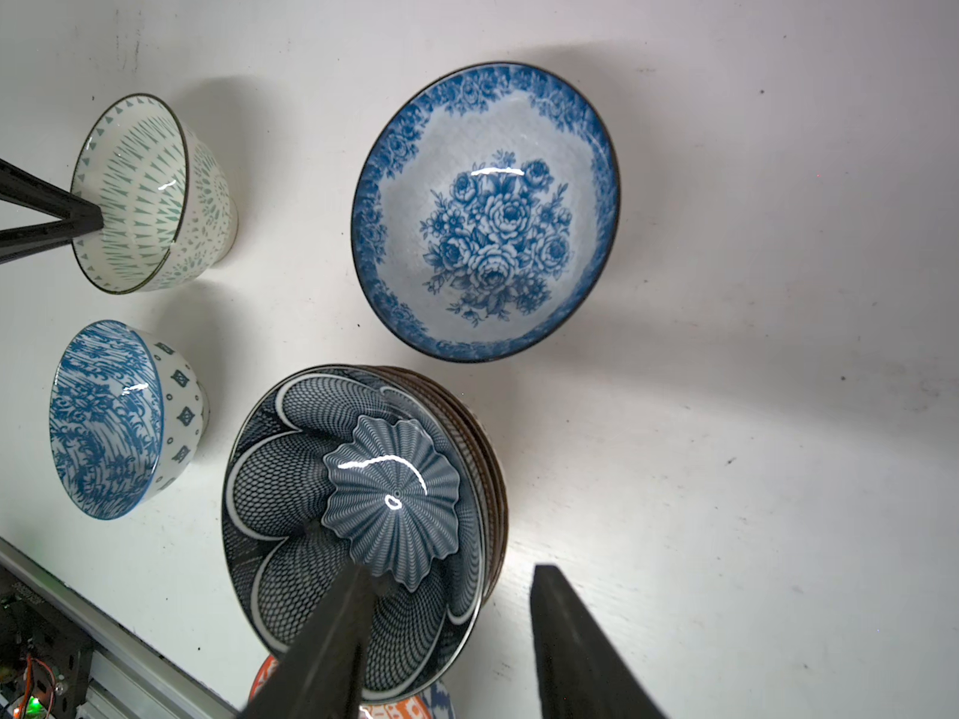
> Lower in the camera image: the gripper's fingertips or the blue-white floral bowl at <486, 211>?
the gripper's fingertips
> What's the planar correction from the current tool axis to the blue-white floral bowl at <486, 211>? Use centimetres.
right 2.2 and up 5.7
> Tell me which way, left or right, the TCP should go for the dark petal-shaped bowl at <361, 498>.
left
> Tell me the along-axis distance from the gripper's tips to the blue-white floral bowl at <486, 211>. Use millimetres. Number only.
159
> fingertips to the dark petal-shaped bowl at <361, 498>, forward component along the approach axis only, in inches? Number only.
3.1
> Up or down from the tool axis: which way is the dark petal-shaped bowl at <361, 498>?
down
